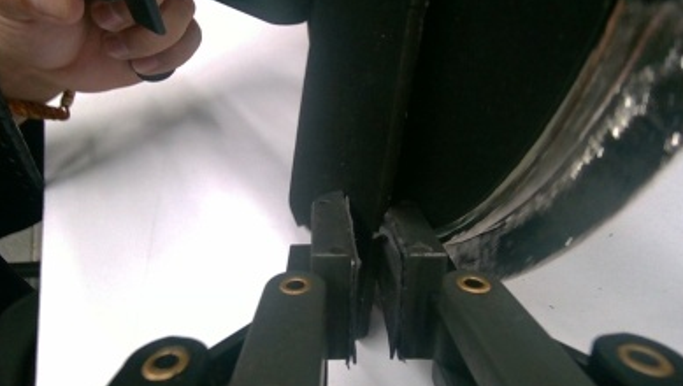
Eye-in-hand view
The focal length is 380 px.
**Estimate how far from the lens pixel <552, 320> is. Measure in m.**
0.111

**Any idea how far pixel <269, 232> is from pixel <552, 320>? Measure in m.**
0.108

**Where along the depth axis is pixel <269, 232>, counting from the camera? Measure in m.**
0.164

**Is pixel <550, 292> farther from the camera than pixel <122, 223>, or is it the other way around?**
pixel <122, 223>

**Which is nearer to the camera, would you say: pixel <420, 211> or pixel <248, 251>?**
pixel <420, 211>

